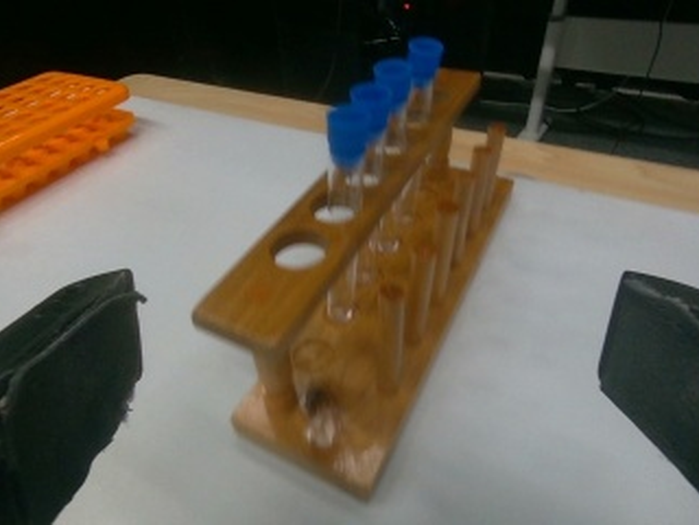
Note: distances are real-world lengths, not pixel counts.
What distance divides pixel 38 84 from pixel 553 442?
1.727ft

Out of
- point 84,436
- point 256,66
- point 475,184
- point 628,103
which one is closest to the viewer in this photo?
point 84,436

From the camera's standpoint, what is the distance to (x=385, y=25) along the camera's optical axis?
183.1cm

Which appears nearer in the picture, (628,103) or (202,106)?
(202,106)

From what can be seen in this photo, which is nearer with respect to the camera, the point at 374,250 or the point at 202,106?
the point at 374,250

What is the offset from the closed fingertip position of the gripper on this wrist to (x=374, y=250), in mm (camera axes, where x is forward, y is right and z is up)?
(174, 13, 14)

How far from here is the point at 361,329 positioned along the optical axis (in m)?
0.241

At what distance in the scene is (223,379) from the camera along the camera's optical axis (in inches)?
9.38

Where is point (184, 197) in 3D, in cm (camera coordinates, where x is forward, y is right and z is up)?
(36.7, -13.0, 5.1)

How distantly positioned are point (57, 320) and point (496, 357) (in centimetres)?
21.5

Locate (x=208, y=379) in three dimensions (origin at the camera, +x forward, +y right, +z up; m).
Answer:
(0.238, -0.072, -0.060)

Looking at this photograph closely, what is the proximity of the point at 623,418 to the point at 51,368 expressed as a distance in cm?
22.9

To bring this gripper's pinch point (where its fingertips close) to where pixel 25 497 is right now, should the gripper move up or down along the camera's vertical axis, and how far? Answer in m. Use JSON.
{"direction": "down", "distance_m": 0.023}

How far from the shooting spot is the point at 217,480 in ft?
0.655

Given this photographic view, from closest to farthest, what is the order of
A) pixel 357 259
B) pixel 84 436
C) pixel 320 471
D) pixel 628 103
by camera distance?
pixel 84 436
pixel 320 471
pixel 357 259
pixel 628 103

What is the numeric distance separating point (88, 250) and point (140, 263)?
47 mm

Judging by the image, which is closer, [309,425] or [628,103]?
[309,425]

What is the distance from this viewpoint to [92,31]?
1330mm

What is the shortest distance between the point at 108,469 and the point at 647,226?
339 mm

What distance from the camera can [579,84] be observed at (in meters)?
1.926

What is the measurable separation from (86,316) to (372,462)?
14.8 centimetres

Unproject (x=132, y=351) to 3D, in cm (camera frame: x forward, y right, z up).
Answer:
(8.0, -3.8, -1.5)

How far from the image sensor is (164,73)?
1576mm

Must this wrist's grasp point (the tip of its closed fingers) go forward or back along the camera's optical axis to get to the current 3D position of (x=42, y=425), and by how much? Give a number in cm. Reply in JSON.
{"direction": "back", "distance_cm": 5.3}

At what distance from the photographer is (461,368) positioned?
0.238 meters

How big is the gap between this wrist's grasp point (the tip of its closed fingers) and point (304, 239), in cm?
8.2

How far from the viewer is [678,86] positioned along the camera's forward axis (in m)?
1.795
